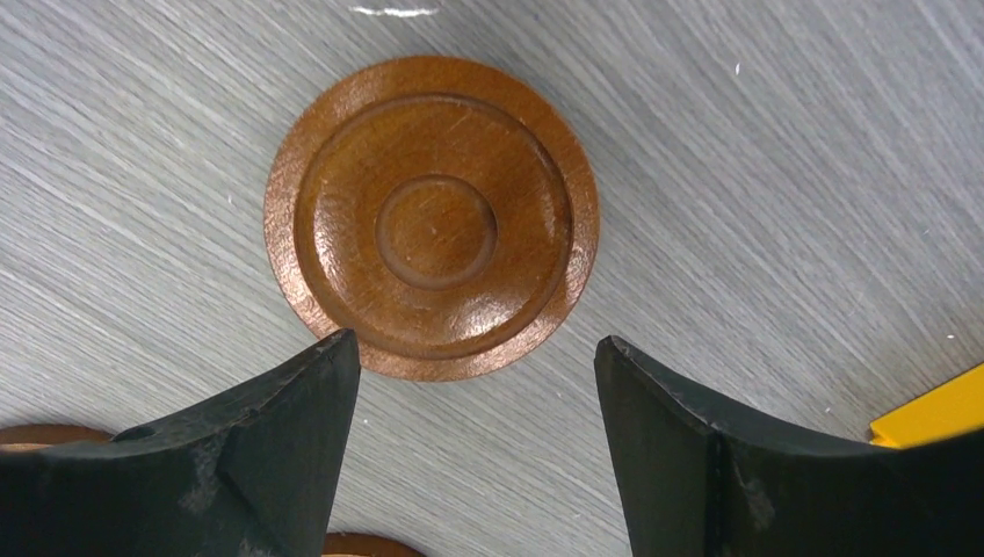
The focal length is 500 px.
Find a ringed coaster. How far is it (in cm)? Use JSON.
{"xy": [432, 205], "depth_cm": 16.8}
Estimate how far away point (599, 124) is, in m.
0.168
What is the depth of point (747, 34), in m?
0.162
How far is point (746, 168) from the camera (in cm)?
17.8
